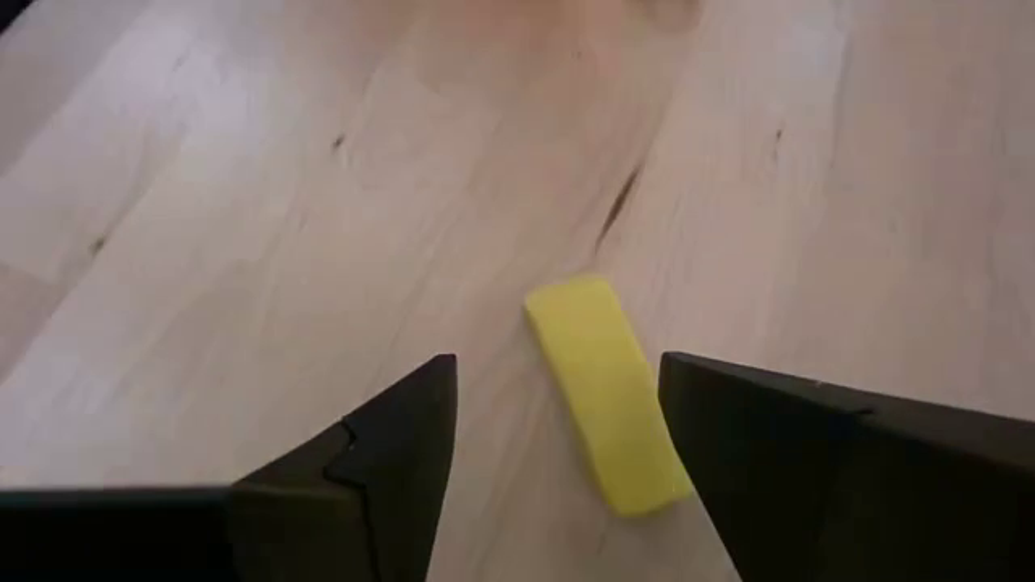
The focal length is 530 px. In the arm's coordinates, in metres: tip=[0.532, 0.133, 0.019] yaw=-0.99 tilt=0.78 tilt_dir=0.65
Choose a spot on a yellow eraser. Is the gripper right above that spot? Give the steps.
Yellow eraser: at (591, 348)
Spot straight below the gripper: (564, 399)
Error right in the image: about 0.007 m
Error up in the image: about 0.012 m
Image right, in the arm's axes = (cos(yaw), sin(yaw)) = (cos(-0.99), sin(-0.99)) = (0.549, -0.836)
Image up, in the arm's axes = (-sin(yaw), cos(yaw)) = (0.836, 0.549)
Move = error right * image right + error up * image up = 0.007 * (0.549, -0.836) + 0.012 * (0.836, 0.549) = (0.014, 0.001) m
New position = tip + move = (0.532, 0.133) + (0.014, 0.001) = (0.546, 0.134) m
Length of the move = sqrt(0.014^2 + 0.001^2) = 0.014 m
Lined up (within 0.02 m)? 0.014 < 0.02, so yes
